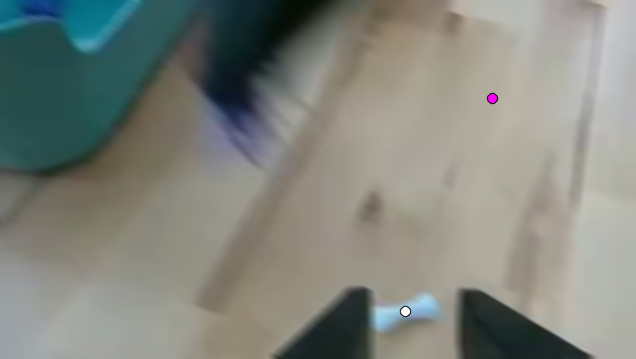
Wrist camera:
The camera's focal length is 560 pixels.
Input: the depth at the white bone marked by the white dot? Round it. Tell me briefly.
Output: I'd say 20 cm.
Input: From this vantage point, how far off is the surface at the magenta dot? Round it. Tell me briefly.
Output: 28 cm, roughly.
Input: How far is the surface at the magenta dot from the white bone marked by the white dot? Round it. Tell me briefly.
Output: Estimated: 13 cm.
